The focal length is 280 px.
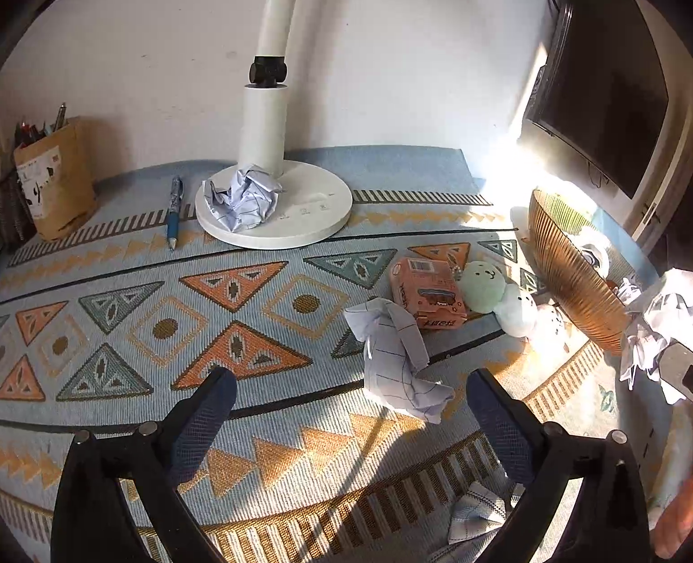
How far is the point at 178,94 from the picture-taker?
0.217 metres

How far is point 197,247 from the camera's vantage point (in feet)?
0.679

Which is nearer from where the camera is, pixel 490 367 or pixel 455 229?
pixel 490 367

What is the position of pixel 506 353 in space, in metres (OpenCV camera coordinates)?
(0.128, 0.056, 0.188)

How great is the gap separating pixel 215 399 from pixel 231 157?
0.316 m

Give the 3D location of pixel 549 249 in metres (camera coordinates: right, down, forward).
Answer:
(0.189, -0.031, 0.206)

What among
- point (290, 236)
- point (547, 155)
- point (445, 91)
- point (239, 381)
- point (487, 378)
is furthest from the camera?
point (547, 155)

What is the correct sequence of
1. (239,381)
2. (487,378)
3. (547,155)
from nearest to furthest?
(487,378)
(239,381)
(547,155)

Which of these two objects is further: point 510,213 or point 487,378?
point 510,213

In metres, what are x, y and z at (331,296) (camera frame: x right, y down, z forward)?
(-0.011, 0.011, 0.198)

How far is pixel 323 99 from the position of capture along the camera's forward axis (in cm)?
29.1

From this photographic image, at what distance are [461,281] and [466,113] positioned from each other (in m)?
0.327

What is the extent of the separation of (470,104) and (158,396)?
51.8cm

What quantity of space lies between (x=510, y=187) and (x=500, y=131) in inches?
5.65

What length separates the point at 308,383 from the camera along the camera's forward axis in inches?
5.87

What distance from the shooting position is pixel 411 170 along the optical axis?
371 mm

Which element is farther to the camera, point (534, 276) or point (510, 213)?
point (510, 213)

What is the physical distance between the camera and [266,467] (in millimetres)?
111

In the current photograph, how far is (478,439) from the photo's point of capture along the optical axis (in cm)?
13.7

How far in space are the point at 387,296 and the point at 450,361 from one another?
2.67 inches

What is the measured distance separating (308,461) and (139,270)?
0.619 feet

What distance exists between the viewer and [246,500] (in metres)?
0.097

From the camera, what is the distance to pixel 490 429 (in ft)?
0.256
